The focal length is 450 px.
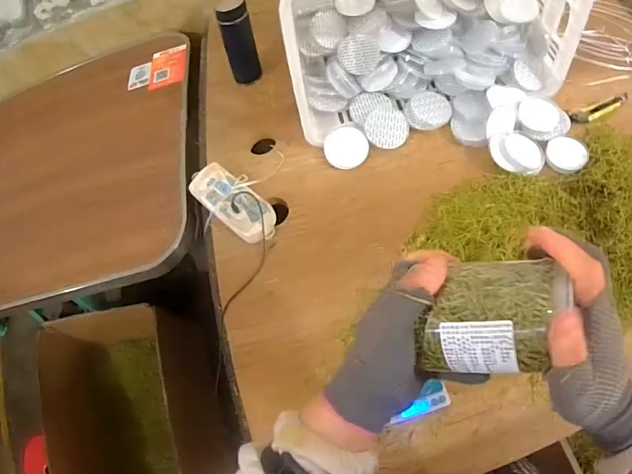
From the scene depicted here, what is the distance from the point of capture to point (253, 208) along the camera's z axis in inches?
30.21

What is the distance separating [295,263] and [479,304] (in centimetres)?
48.0

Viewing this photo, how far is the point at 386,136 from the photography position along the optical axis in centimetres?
81.6

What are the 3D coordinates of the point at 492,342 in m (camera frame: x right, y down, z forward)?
(0.112, 0.071, 0.272)

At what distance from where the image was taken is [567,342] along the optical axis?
0.227 meters

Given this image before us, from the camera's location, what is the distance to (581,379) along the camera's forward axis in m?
0.232

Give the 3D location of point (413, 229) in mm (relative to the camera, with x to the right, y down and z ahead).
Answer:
(165, -13, 744)

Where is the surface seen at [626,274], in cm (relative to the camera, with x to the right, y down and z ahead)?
(50.8, 7.7, 61.6)

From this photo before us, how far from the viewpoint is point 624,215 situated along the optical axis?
616 millimetres

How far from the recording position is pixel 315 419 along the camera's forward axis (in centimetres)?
30.8

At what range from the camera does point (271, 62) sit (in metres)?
1.016

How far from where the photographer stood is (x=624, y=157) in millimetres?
671

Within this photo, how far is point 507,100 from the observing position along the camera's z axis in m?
0.784
